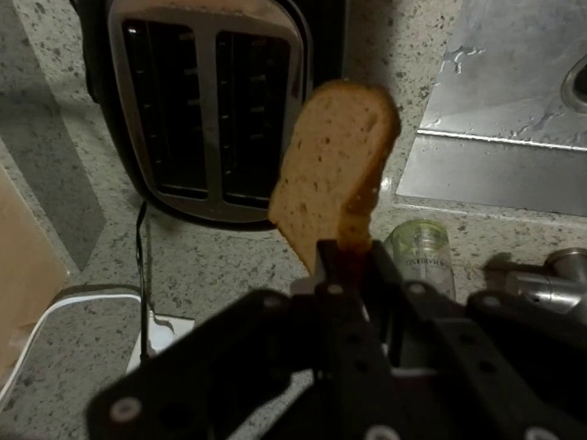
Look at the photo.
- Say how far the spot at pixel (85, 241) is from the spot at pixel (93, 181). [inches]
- About 4 in
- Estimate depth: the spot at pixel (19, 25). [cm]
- About 45 cm
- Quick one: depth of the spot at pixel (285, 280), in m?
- About 0.69 m
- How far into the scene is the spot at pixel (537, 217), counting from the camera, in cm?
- About 63 cm
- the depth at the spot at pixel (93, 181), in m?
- About 0.67 m
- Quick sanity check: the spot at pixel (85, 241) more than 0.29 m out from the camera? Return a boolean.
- True
